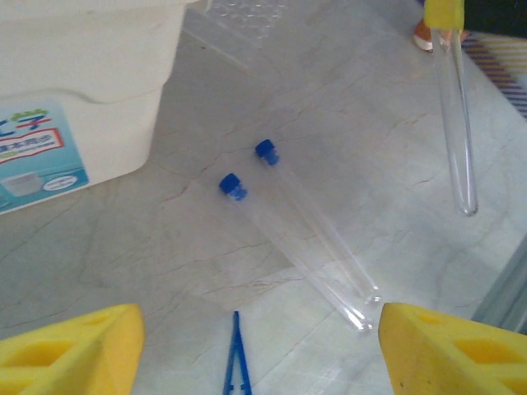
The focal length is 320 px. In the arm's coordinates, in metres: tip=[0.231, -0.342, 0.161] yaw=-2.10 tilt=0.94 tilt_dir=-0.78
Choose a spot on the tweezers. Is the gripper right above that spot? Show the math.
Tweezers: at (236, 340)
Where the gripper would land: (191, 339)
Error right in the picture ≈ 0.029 m
Error up in the picture ≈ 0.000 m
Picture right, in the arm's axes = (cos(yaw), sin(yaw)) = (cos(-2.10), sin(-2.10)) = (-0.505, -0.863)
Picture up, in the arm's axes = (-sin(yaw), cos(yaw)) = (0.863, -0.505)
Move = error right * picture right + error up * picture up = 0.029 * (-0.505, -0.863) + 0.000 * (0.863, -0.505) = (-0.015, -0.025) m
Goal = tip + move = (0.231, -0.342) + (-0.015, -0.025) = (0.216, -0.367) m
Distance to move = sqrt((-0.015)^2 + (-0.025)^2) = 0.029 m
Lined up (within 0.02 m)? 0.029 >= 0.02, so no
